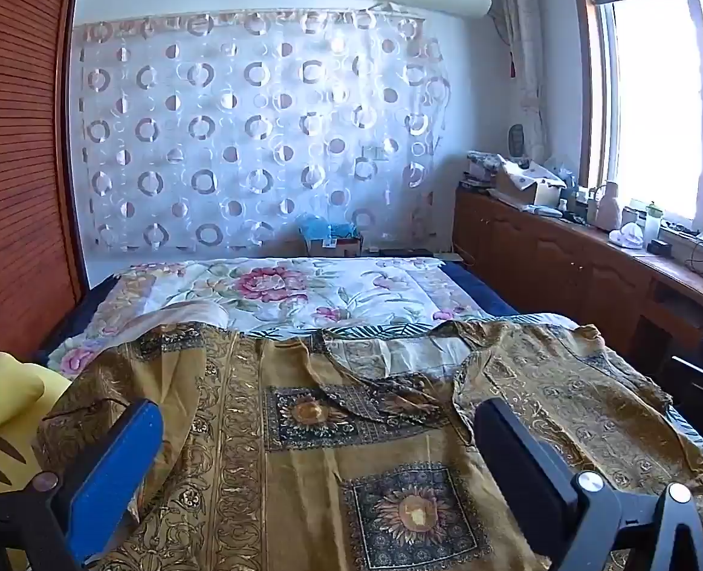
Question: Tell me how far into the scene the cluttered wooden cabinet counter @ [586, 250] sits, measured from the camera. In cm, please. Round it.
Answer: 136 centimetres.

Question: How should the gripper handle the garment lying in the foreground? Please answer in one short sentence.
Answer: Grasp the thin fabric gently by its edge and lift it slowly to avoid snagging or pulling the bedding along with it.

Question: How far into the scene is the circle-patterned sheer curtain @ [260, 135], counting from the camera in cm? Round it.
Answer: 191 centimetres.

Question: Tell me how far it is between the circle-patterned sheer curtain @ [260, 135] and the floral quilt @ [290, 292]. In cm, please. Round it.
Answer: 113 centimetres.

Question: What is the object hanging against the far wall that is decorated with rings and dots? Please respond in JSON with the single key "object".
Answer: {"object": "sheer curtain"}

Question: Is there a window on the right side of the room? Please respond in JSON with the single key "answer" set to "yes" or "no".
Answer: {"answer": "yes"}

